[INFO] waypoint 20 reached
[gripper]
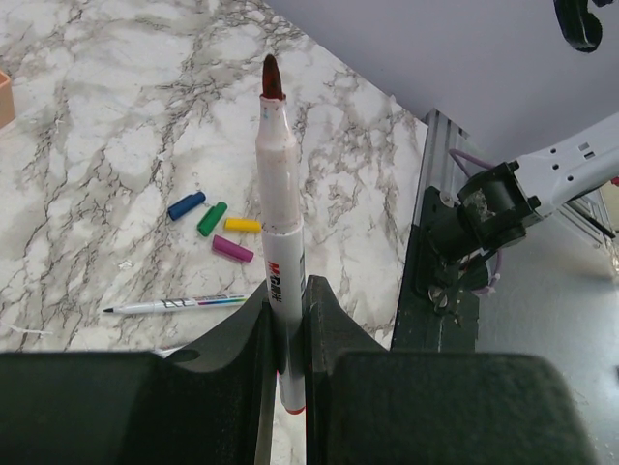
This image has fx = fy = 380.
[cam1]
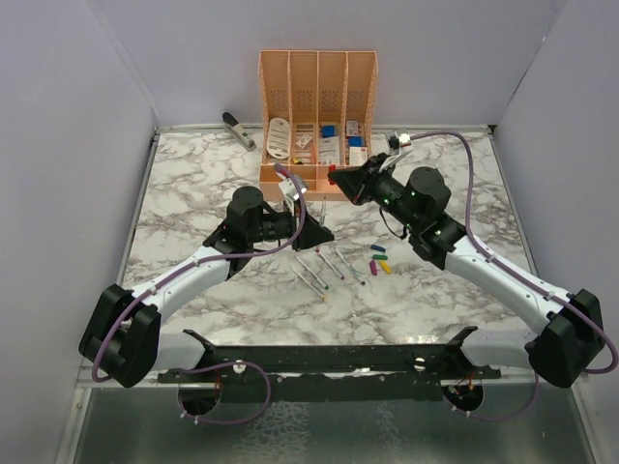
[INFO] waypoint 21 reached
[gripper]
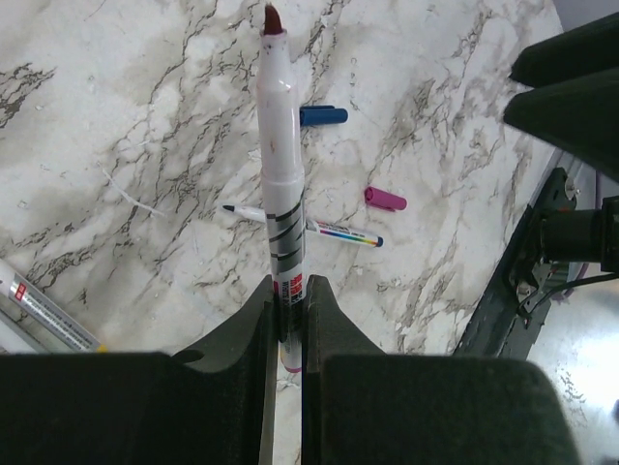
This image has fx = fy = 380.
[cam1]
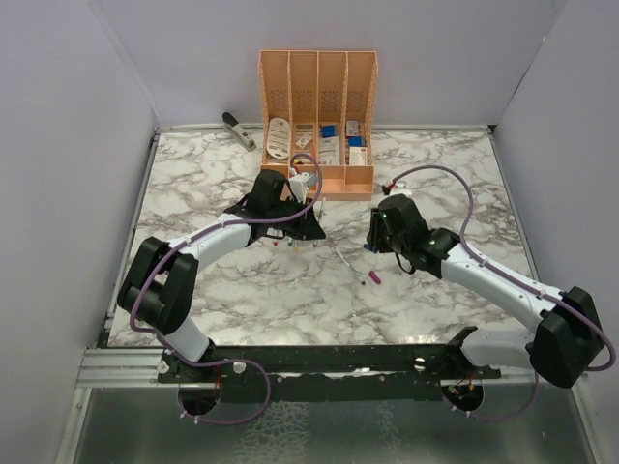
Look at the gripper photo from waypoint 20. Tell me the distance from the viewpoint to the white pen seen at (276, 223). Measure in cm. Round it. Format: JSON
{"value_cm": 8}
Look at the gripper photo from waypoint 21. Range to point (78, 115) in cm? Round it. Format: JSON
{"value_cm": 19}
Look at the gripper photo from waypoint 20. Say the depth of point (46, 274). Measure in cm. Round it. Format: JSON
{"value_cm": 28}
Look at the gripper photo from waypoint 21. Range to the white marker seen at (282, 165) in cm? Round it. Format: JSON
{"value_cm": 8}
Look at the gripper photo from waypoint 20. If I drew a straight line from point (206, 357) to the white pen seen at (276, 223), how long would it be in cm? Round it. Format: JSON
{"value_cm": 3}
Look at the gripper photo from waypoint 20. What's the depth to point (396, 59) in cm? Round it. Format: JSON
{"value_cm": 65}
